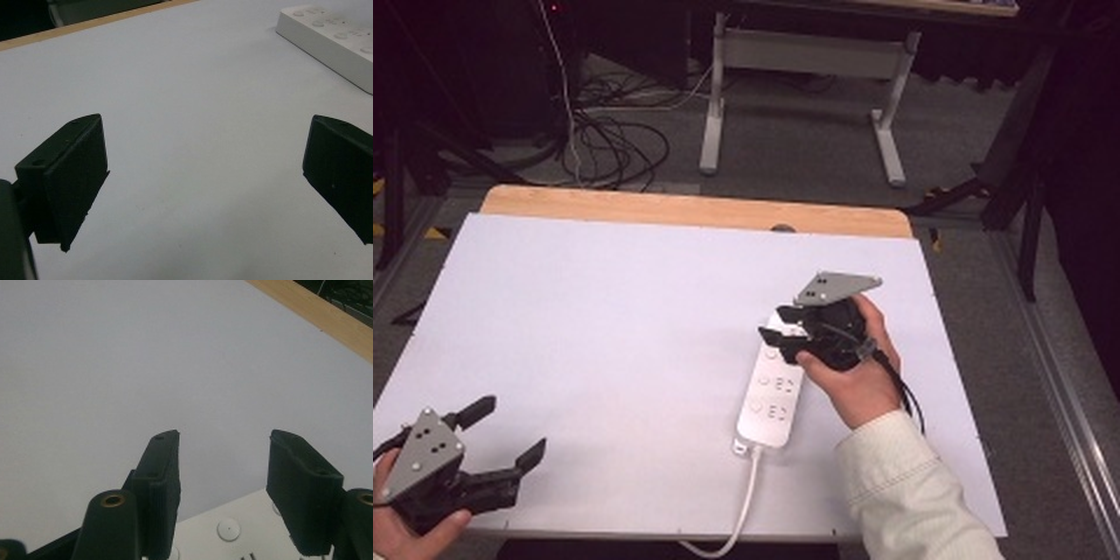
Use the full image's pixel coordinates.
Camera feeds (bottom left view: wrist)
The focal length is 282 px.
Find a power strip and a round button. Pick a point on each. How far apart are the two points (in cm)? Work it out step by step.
Power strip: pixel (238, 545), depth ≈ 17.5 cm
Round button: pixel (229, 529), depth ≈ 17.9 cm
Difference across the image ≈ 1.0 cm
Depth difference = 17.9 - 17.5 = 0.4 cm
Distance = √(difference across the image² + depth difference²) = √(1.0² + 0.4²) = 1.1 cm
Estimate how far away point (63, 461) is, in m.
0.234
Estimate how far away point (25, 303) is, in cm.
35.0
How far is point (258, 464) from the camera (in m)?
0.246
